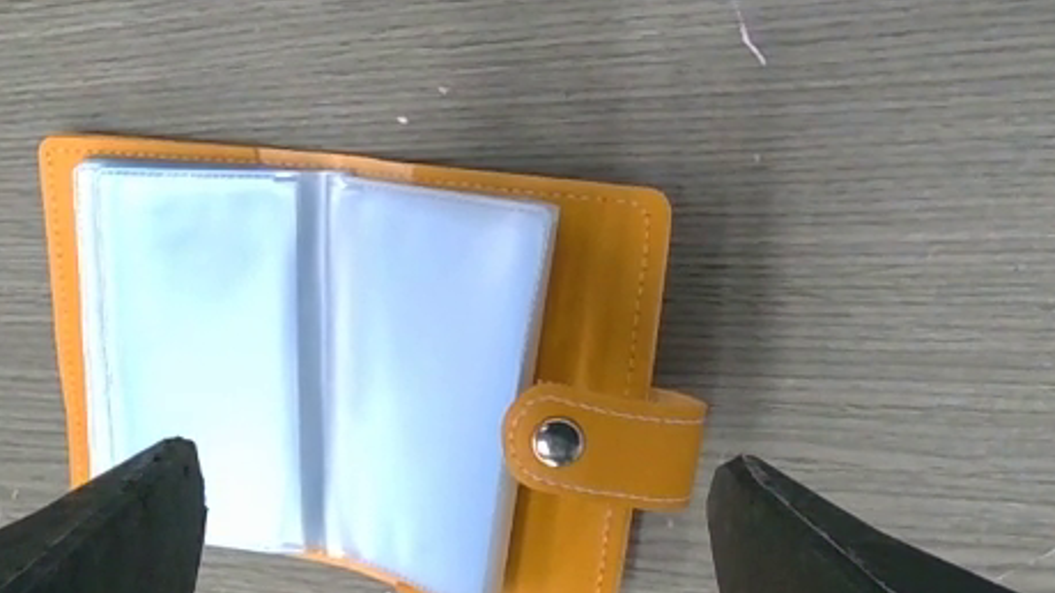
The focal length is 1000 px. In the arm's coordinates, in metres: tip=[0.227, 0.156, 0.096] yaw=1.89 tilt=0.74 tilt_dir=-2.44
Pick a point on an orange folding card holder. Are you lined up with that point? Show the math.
Orange folding card holder: at (635, 470)
Going straight down, the gripper lands at: (530, 404)
Error right in the picture ≈ 0.019 m
Error up in the picture ≈ -0.012 m
Picture right, in the arm's axes = (cos(yaw), sin(yaw)) = (cos(1.89), sin(1.89)) = (-0.314, 0.949)
Picture up, in the arm's axes = (-sin(yaw), cos(yaw)) = (-0.949, -0.314)
Move = error right × picture right + error up × picture up = 0.019 × (-0.314, 0.949) + (-0.012) × (-0.949, -0.314) = (0.005, 0.022) m
Goal = tip + move = (0.227, 0.156) + (0.005, 0.022) = (0.232, 0.178) m
Length of the move = √(0.005² + 0.022²) = 0.023 m
Lined up (within 0.02 m)? 0.023 ≥ 0.02, so no
